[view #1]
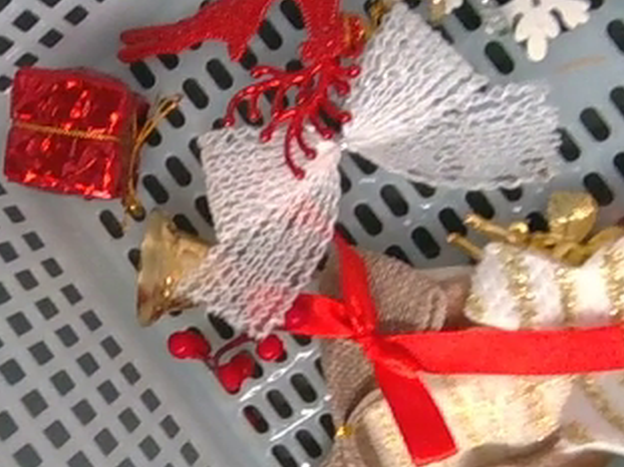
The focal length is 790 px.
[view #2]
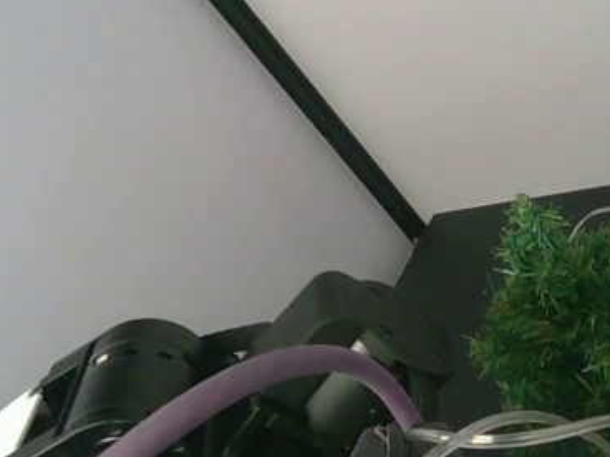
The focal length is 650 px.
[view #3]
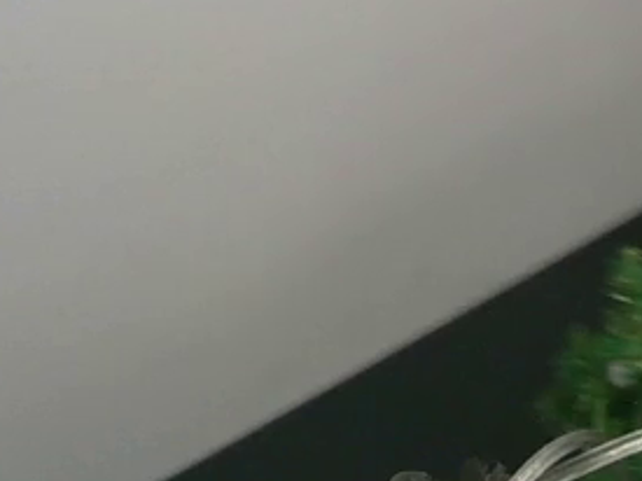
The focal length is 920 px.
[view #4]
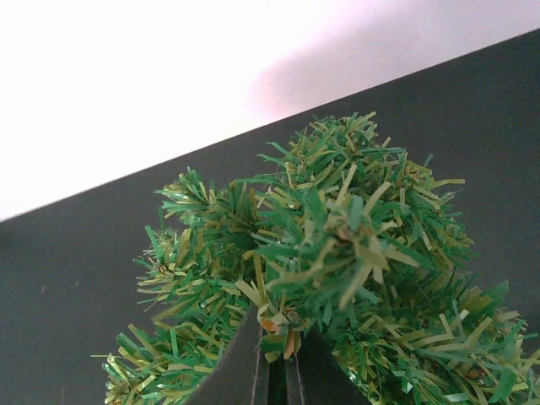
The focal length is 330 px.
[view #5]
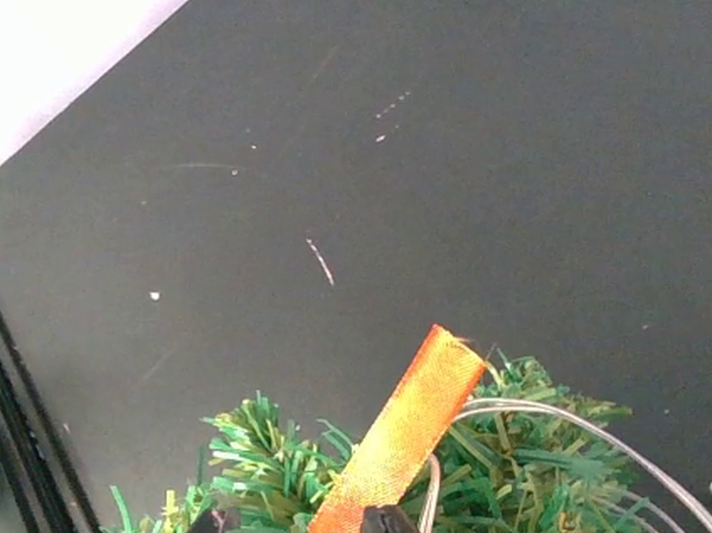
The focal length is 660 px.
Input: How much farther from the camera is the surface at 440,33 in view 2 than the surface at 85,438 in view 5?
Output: 37 cm
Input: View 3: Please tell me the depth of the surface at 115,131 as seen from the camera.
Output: 68 cm
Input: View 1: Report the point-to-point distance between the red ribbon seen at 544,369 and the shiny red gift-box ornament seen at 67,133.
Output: 14 cm
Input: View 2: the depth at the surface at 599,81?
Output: 74 cm
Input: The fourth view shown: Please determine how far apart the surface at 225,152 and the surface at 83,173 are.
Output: 27 cm
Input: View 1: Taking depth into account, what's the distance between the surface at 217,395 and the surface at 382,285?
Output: 7 cm
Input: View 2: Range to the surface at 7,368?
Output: 74 cm
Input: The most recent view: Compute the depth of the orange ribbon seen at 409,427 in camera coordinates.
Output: 12 cm
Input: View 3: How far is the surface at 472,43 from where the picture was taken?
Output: 77 cm
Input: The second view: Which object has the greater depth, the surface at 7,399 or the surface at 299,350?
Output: the surface at 7,399
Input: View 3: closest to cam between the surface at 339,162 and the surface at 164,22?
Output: the surface at 164,22
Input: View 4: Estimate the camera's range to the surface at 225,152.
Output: 57 cm
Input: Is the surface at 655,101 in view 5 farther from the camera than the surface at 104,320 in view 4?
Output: no
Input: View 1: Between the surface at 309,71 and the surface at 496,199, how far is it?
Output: 7 cm
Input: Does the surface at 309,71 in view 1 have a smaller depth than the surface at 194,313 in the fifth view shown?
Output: yes
